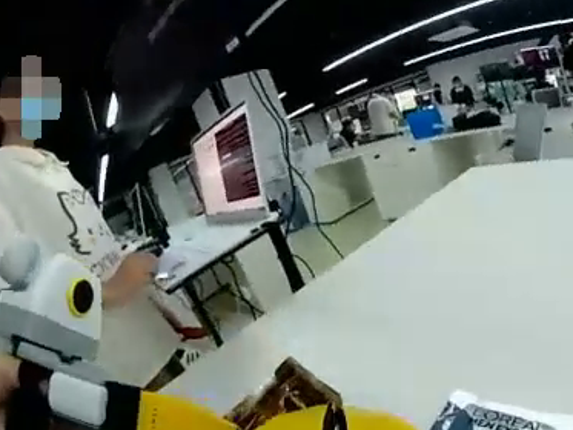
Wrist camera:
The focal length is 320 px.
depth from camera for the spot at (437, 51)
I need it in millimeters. 4816 mm
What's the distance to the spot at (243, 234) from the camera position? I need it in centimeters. 62 cm
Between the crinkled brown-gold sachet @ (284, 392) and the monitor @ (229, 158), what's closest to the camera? The crinkled brown-gold sachet
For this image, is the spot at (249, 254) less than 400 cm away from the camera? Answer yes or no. Yes
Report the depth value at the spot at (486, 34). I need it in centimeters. 424 cm
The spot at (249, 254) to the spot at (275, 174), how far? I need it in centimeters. 245 cm
